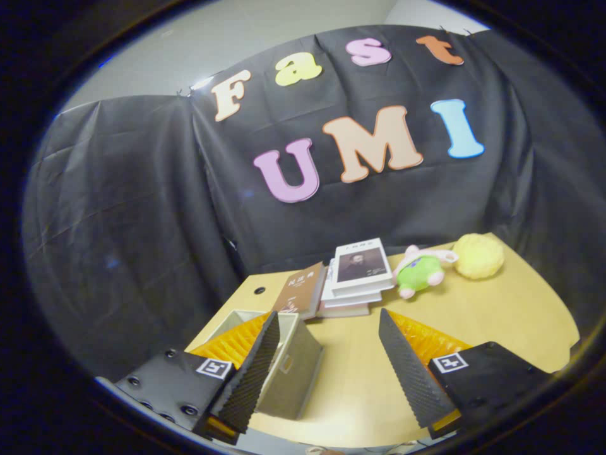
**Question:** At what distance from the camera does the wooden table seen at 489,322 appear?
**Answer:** 28.3 cm

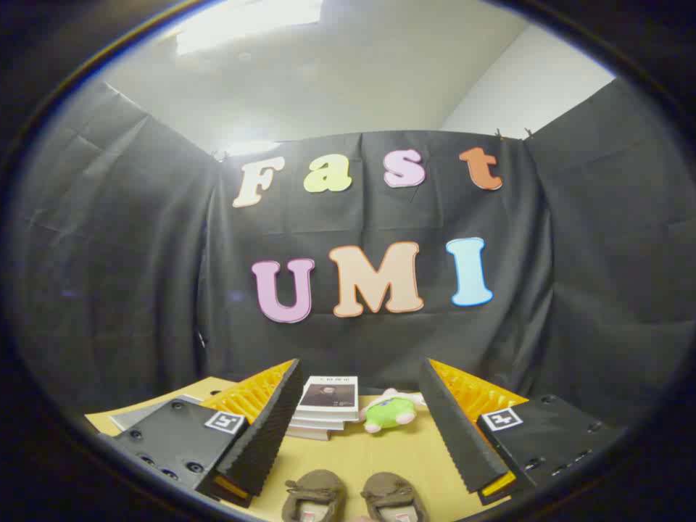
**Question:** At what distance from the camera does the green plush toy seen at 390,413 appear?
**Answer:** 46.0 cm

